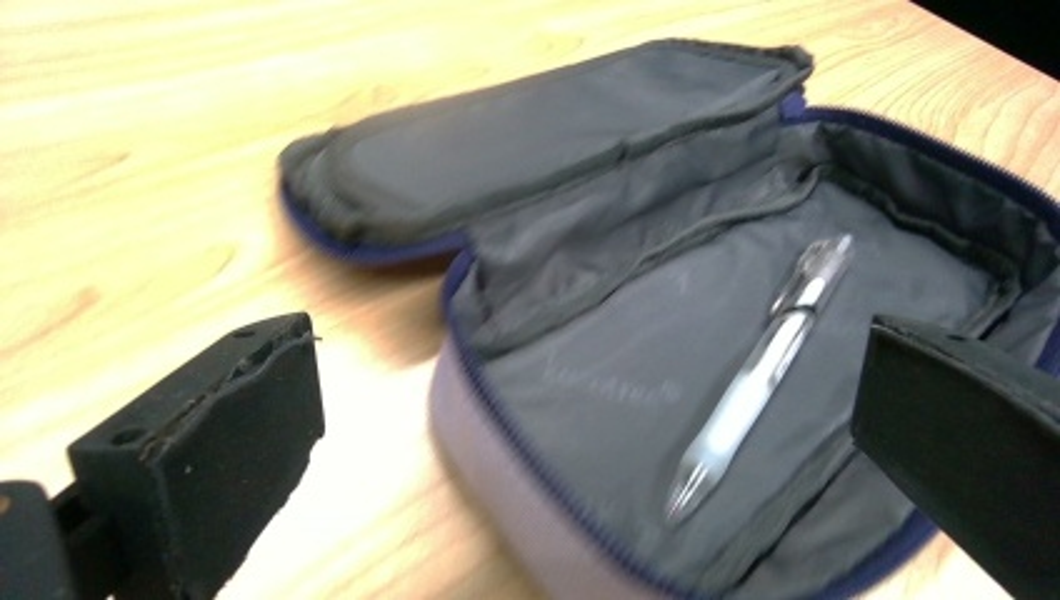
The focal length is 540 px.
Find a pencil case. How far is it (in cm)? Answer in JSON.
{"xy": [628, 181], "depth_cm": 19.2}
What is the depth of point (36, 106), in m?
0.216
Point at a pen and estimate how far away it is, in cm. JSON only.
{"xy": [823, 263], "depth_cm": 21.1}
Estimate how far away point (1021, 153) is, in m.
0.308
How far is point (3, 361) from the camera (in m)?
0.154
